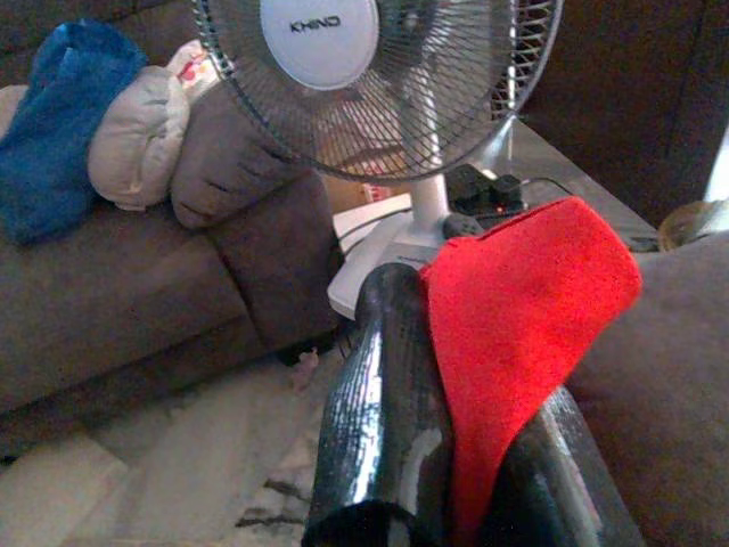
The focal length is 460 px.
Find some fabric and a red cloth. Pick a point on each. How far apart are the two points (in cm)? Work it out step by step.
Fabric: at (140, 133), depth ≈ 78.3 cm
Red cloth: at (522, 296), depth ≈ 6.3 cm
Offset in the image plane ≈ 46.1 cm
Depth offset = 78.3 - 6.3 = 72.0 cm
Straight-line distance = √(offset in the image plane² + depth offset²) = √(46.1² + 72.0²) = 85.5 cm
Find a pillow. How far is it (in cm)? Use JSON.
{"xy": [649, 388], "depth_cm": 27.0}
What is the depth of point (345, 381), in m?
0.06
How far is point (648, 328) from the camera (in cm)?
29.3
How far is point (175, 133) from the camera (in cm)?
81.2
